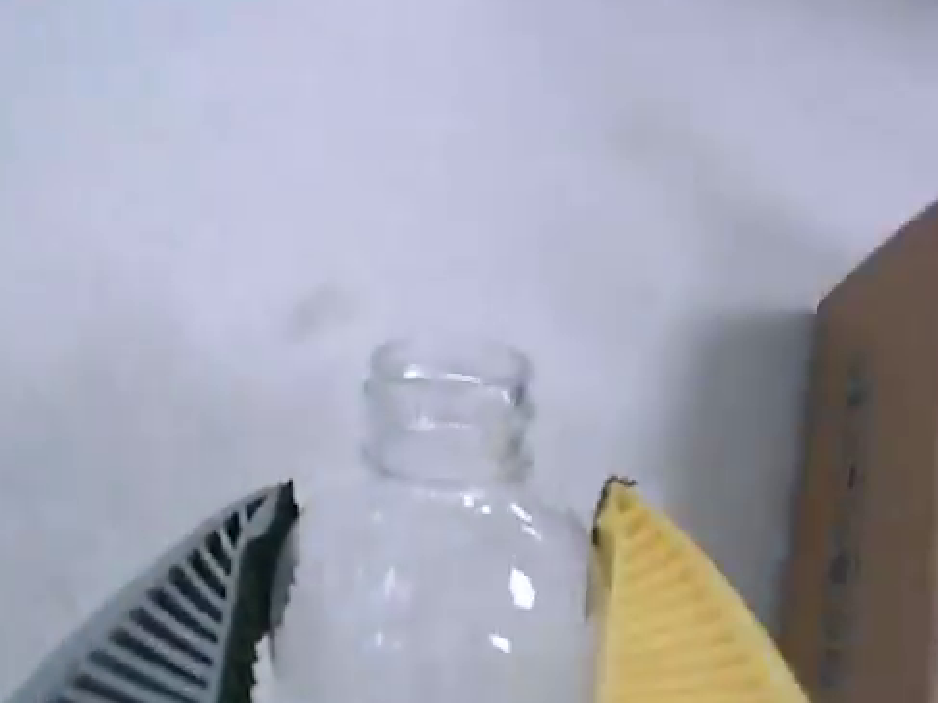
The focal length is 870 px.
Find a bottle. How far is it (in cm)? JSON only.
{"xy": [434, 634], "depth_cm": 10.6}
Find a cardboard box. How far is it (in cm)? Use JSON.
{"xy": [892, 607], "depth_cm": 17.6}
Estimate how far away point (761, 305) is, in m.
0.265
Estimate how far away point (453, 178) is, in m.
0.270
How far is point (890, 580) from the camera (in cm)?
18.0
